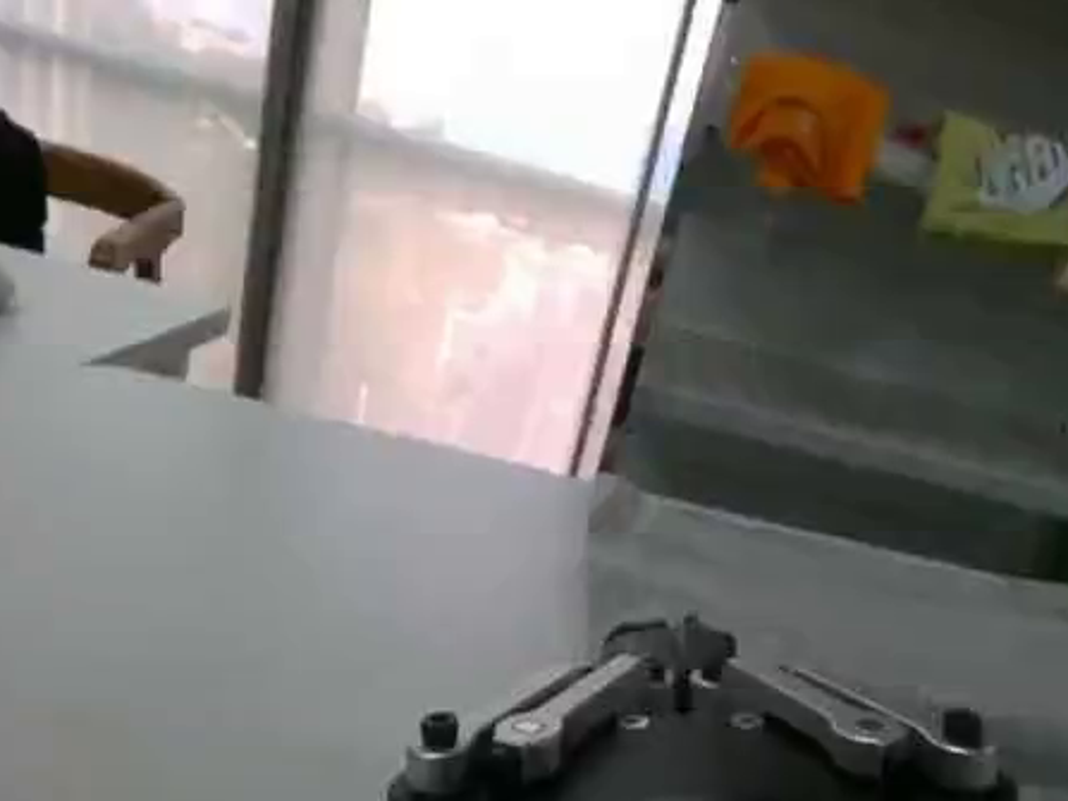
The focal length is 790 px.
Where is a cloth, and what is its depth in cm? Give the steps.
Position in the image: (808, 111)
Opposite edges: (733, 109), (877, 145)
Size in the image = sqrt((877 - 733)**2 + (145 - 109)**2) = 148 px
True size ~ 17.9 cm
Distance = focal length * true size / size in the image = 790 * 17.9 / 148 = 95.5 cm
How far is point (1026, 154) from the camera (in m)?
0.97
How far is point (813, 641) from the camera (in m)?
0.38
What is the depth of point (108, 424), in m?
0.40
